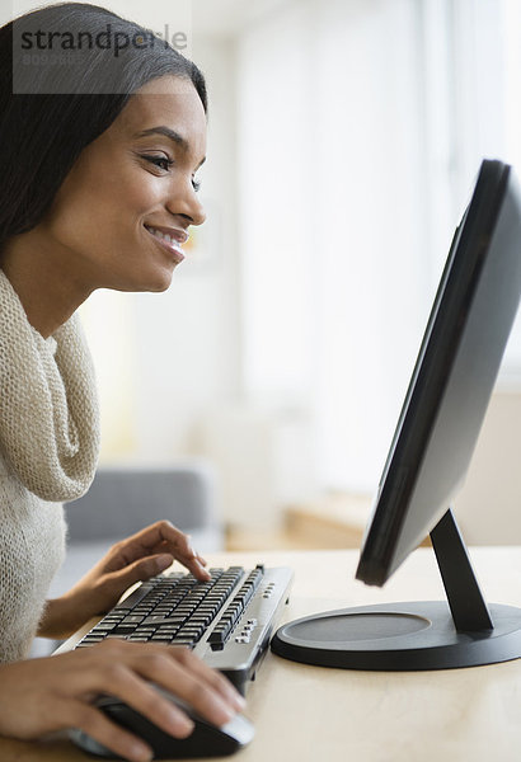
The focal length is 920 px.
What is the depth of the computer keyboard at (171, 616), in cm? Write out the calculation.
Edges: (88, 632), (252, 679)
True size: about 16.5 cm
Size in pixels = sqrt((252 - 88)^2 + (679 - 632)^2) = 171 px
Depth = focal length * true size / size in pixels = 920 * 16.5 / 171 = 88.8 cm
